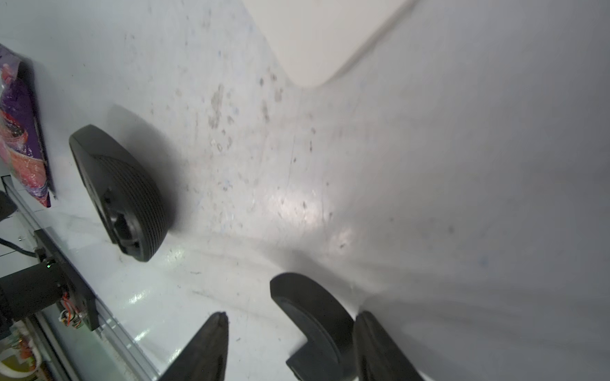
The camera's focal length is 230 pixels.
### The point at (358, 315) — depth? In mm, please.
94 millimeters

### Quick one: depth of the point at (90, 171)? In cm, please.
12.3 centimeters

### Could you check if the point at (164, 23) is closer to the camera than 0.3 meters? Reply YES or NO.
YES

